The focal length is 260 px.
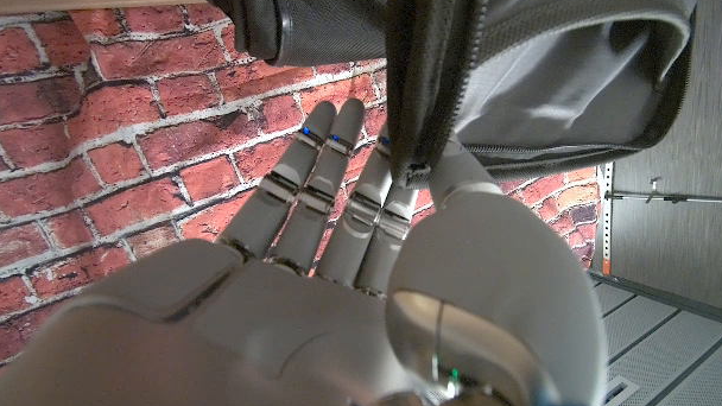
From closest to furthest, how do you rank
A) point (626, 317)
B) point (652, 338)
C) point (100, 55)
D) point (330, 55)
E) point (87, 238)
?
point (330, 55)
point (100, 55)
point (87, 238)
point (652, 338)
point (626, 317)

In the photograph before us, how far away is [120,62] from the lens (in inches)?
17.22

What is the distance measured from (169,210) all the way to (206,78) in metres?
0.23

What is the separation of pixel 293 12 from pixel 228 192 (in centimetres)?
39.0

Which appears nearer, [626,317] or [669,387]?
[669,387]

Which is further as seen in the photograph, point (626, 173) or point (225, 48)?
point (626, 173)

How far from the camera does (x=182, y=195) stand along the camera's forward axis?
0.47 metres

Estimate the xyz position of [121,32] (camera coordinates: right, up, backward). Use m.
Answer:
(-0.389, 0.255, -0.444)

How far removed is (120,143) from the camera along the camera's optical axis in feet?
1.45

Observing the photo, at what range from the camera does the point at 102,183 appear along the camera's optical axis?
0.46 m

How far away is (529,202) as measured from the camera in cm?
82.9

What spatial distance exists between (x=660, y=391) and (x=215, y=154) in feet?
6.65

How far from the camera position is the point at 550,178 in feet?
2.81

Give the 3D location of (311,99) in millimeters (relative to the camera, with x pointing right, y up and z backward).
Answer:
(-103, 201, -565)

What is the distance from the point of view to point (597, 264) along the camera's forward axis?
6.488ft

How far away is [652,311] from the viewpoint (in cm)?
161.3

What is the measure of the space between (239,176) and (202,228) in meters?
0.11

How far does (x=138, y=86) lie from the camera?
442mm

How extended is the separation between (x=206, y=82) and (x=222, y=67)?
1.64 inches

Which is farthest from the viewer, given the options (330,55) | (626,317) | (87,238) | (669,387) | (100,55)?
(626,317)

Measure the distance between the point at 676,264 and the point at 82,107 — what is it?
105.80 inches

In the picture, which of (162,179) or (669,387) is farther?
(669,387)

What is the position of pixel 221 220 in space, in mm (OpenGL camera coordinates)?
(-266, -32, -506)
